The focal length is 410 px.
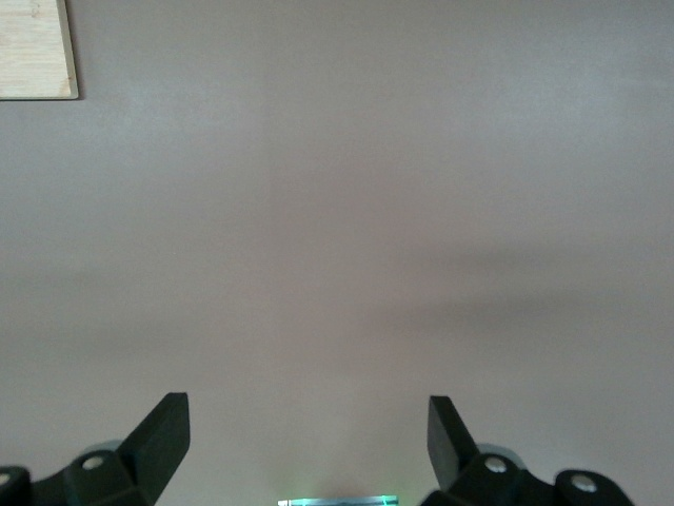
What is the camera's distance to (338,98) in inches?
20.84

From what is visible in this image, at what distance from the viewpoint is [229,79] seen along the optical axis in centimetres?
52.0

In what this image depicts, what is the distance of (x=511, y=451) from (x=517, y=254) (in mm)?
332

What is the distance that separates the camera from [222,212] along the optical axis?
0.558 meters

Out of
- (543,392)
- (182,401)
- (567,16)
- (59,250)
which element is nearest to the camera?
(182,401)

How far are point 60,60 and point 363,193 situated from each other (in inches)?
16.12

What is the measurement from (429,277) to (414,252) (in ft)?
0.145

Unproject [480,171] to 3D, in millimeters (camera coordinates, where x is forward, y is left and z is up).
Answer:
(556, -193, 114)

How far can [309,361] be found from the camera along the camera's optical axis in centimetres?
61.3

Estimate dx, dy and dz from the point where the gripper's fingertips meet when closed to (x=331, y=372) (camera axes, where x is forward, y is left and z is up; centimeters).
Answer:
(45.5, 0.2, -11.9)

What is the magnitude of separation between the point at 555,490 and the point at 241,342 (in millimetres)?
547

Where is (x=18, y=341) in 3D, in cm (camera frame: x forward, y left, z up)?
(59.1, 47.1, -12.7)

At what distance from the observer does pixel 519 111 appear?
0.540m

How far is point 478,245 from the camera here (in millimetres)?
580

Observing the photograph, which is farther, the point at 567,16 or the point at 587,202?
the point at 587,202

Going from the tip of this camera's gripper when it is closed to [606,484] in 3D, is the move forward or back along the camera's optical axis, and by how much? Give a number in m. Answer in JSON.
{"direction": "back", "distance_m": 0.071}

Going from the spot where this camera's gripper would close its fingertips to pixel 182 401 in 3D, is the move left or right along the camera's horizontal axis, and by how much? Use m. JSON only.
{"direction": "left", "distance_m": 0.044}

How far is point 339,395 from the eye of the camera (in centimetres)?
62.8

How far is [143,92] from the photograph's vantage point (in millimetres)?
520

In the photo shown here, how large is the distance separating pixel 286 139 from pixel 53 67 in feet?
0.968

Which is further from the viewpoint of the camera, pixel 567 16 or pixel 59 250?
pixel 59 250

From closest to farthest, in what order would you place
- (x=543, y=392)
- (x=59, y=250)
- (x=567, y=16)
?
(x=567, y=16) → (x=59, y=250) → (x=543, y=392)

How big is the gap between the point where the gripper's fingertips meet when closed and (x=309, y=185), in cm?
42.0

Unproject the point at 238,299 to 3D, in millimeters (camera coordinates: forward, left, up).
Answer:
(588, 146, -65)

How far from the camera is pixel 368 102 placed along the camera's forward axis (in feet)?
1.744

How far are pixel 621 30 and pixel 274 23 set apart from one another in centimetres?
44.6
